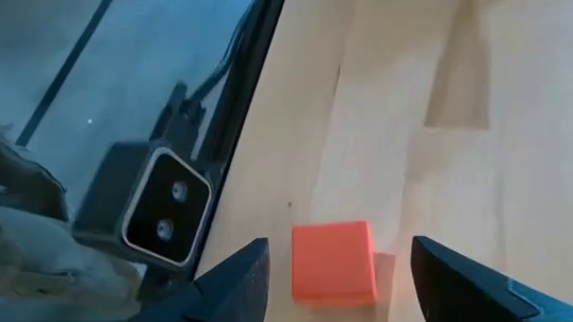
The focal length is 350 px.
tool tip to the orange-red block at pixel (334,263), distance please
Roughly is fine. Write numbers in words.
two centimetres
